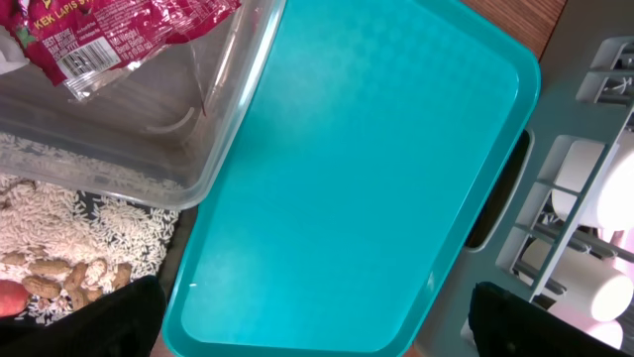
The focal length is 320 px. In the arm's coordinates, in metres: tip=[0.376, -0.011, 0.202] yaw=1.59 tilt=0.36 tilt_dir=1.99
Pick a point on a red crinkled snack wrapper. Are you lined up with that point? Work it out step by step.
Red crinkled snack wrapper: at (80, 36)
Going straight down, the gripper lands at: (240, 147)
Gap right in the picture: about -0.094 m
Gap up in the picture: about 0.083 m
Picture right, in the arm's axes = (cos(yaw), sin(yaw)) = (cos(1.59), sin(1.59)) = (-0.019, 1.000)
Picture up, in the arm's axes = (-sin(yaw), cos(yaw)) = (-1.000, -0.019)
Move = gap right * picture right + gap up * picture up = -0.094 * (-0.019, 1.000) + 0.083 * (-1.000, -0.019) = (-0.081, -0.096) m
Goal = tip + move = (0.376, -0.011) + (-0.081, -0.096) = (0.295, -0.107) m
Length of the move = sqrt((-0.081)^2 + (-0.096)^2) = 0.126 m
Lined up (within 0.02 m)? 0.126 >= 0.02, so no
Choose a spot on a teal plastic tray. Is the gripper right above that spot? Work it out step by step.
Teal plastic tray: at (392, 103)
Going straight down, the gripper lands at: (240, 147)
Gap right in the picture: about 0.148 m
Gap up in the picture: about 0.034 m
Picture right, in the arm's axes = (cos(yaw), sin(yaw)) = (cos(1.59), sin(1.59)) = (-0.019, 1.000)
Picture up, in the arm's axes = (-sin(yaw), cos(yaw)) = (-1.000, -0.019)
Move = gap right * picture right + gap up * picture up = 0.148 * (-0.019, 1.000) + 0.034 * (-1.000, -0.019) = (-0.037, 0.147) m
Goal = tip + move = (0.376, -0.011) + (-0.037, 0.147) = (0.339, 0.136) m
Length of the move = sqrt((-0.037)^2 + 0.147^2) = 0.152 m
Lined up (within 0.02 m)? 0.152 >= 0.02, so no
